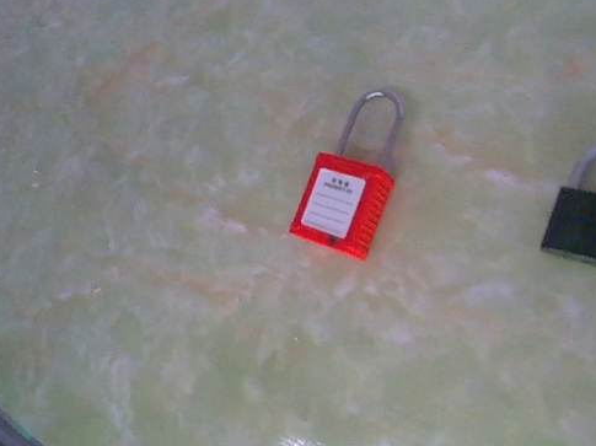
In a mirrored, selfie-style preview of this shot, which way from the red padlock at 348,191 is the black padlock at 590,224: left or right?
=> left
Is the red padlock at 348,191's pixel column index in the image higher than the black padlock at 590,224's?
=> no
